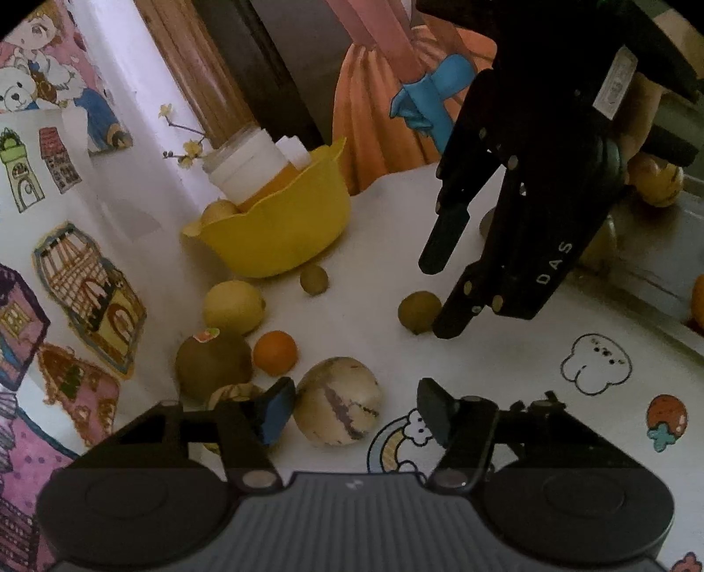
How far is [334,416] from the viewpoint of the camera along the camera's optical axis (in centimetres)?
15.2

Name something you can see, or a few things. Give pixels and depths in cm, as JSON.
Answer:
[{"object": "striped melon", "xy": [337, 398], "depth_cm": 15.4}]

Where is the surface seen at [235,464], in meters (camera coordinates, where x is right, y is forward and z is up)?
(-0.027, 0.064, -0.036)

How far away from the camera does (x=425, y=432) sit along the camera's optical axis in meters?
0.159

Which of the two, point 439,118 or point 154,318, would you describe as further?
point 439,118

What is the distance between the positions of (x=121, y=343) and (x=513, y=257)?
0.224 metres

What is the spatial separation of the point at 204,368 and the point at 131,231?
0.151 m

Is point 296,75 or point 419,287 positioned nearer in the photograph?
point 419,287

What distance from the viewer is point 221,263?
1.360ft

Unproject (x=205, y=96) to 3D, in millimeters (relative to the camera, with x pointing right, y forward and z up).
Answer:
(-212, 360, 298)

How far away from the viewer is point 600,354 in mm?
141

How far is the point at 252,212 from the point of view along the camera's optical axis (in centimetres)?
27.9

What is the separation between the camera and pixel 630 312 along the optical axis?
14.7 centimetres

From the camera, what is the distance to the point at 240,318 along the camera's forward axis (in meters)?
0.285

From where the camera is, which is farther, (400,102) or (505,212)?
(400,102)

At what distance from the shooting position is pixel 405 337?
22.0 centimetres

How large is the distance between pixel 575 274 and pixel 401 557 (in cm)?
20.8

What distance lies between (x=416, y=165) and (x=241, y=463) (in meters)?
0.766
